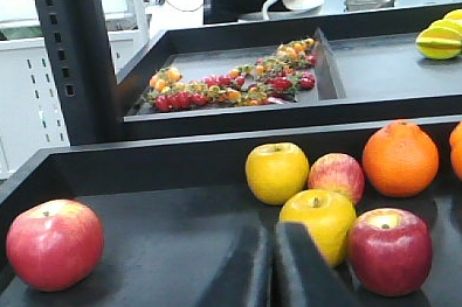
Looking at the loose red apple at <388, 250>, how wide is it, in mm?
77 mm
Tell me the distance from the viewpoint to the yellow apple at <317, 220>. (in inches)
23.0 in
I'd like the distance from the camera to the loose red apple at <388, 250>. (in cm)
53.1 cm
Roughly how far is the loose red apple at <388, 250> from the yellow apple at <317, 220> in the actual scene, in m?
0.083 m
